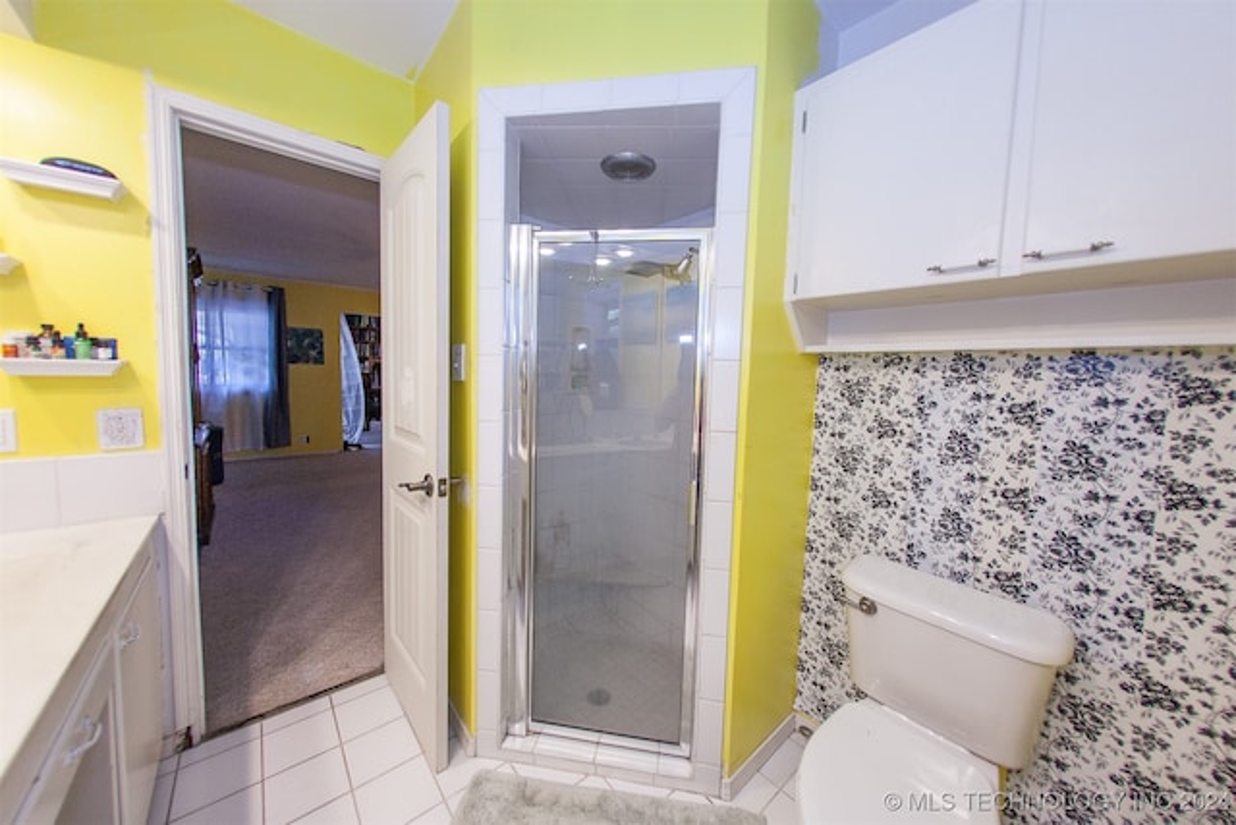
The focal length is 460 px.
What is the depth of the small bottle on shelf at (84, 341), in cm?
125.7
